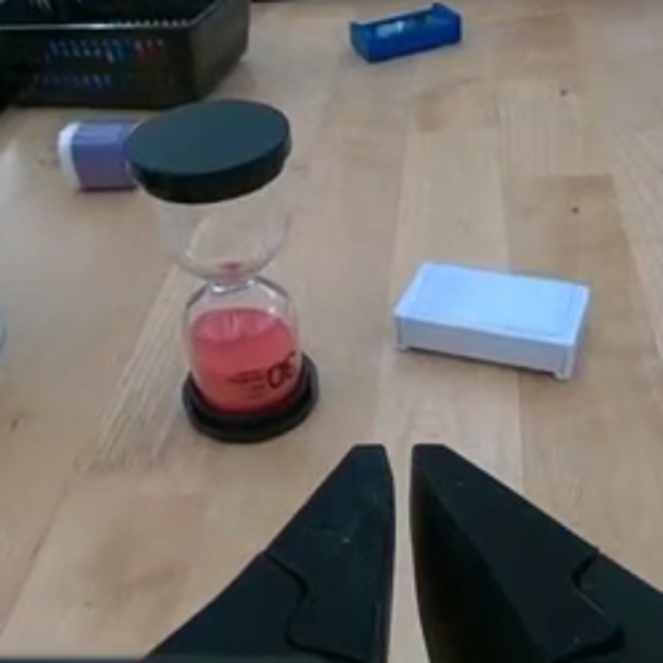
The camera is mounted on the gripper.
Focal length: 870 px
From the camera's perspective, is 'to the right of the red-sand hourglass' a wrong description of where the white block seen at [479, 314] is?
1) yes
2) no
2
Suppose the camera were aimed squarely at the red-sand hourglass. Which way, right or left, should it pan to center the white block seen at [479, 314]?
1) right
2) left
1
